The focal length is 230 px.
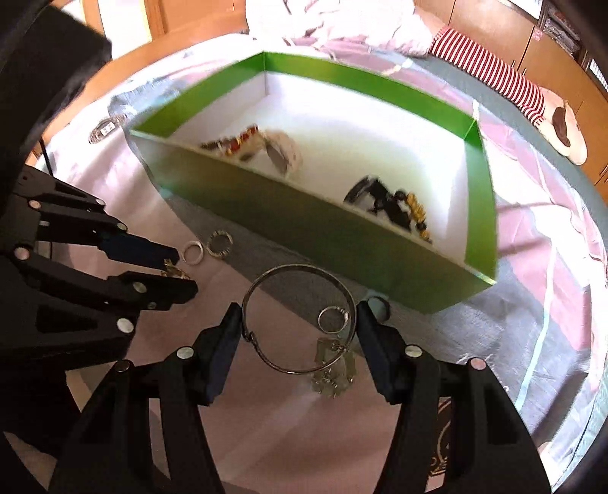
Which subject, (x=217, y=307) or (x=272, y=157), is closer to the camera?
(x=217, y=307)

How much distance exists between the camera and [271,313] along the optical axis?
0.504 ft

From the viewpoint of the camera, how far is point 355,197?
0.168 meters

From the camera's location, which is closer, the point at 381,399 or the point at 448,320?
the point at 381,399

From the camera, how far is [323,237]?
13.6cm

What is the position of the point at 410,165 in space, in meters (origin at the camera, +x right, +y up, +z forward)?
(0.120, 0.090, 0.224)

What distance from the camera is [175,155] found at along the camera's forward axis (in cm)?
13.6

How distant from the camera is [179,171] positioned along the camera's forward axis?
152mm

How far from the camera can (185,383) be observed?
0.060 meters

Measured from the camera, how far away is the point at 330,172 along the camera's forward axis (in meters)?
0.212

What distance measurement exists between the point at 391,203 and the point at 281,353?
0.137m

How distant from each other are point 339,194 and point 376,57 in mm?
479

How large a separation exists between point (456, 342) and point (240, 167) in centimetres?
19.5

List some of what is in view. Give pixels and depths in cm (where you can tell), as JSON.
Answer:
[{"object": "silver pendant", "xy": [332, 376], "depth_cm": 13.4}, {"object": "silver ring", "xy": [332, 319]}, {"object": "bangle", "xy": [300, 268]}]

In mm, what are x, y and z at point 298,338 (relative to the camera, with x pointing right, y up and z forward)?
(-1, -60, 146)

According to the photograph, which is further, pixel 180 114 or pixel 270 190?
pixel 180 114

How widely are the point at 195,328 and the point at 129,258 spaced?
0.216 ft

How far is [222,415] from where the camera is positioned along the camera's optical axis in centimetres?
11.8
